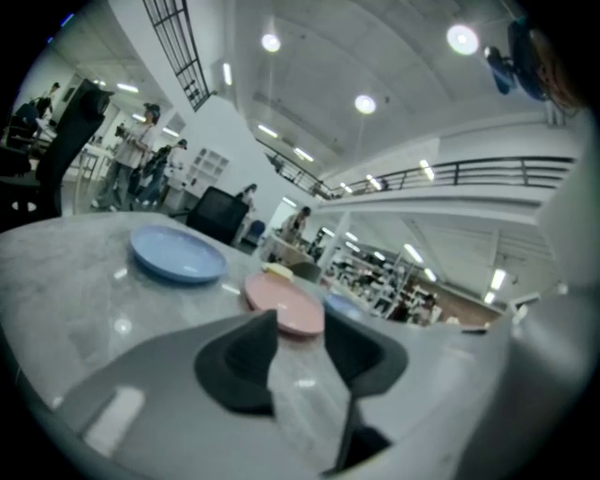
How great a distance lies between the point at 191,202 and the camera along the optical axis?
3.123 metres

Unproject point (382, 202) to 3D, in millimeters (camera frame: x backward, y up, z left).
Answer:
(-2863, 829, -1824)

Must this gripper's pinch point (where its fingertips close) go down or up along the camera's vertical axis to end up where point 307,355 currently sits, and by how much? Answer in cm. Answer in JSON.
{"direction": "down", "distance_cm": 16.4}

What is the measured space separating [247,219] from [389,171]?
5633 millimetres

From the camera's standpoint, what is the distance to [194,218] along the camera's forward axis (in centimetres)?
108.6

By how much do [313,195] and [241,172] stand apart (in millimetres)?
3479

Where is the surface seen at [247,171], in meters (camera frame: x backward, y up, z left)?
(-3.622, 1.948, 1.519)

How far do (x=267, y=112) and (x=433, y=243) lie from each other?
8.678m

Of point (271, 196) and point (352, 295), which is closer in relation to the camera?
point (352, 295)

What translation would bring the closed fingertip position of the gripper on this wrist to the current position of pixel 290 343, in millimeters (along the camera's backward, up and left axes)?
(-125, -147, 30)

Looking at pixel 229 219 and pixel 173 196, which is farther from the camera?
pixel 173 196

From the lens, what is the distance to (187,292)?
0.692 feet

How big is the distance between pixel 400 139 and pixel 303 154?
5.546 metres

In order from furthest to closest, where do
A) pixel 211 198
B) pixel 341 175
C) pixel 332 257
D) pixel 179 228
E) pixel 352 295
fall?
pixel 341 175 > pixel 332 257 > pixel 352 295 > pixel 211 198 > pixel 179 228

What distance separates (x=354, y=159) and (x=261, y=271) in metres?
6.762

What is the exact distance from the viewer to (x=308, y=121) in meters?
5.239

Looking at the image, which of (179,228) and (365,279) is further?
(365,279)

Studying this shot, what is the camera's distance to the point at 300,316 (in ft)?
1.159

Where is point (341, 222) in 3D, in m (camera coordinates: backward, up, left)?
(-3.962, 0.495, -1.153)

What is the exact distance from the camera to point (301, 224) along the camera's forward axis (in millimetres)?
2713

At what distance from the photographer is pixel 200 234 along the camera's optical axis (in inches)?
20.33

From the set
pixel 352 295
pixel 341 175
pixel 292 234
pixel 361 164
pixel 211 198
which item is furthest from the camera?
pixel 341 175

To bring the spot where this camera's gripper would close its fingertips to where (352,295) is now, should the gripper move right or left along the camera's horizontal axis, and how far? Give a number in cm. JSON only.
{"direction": "right", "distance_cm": 114.9}

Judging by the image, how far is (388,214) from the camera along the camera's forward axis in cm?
275.8

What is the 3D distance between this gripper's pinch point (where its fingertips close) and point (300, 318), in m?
0.278

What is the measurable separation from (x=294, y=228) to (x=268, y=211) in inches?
73.32

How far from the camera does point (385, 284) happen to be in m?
2.117
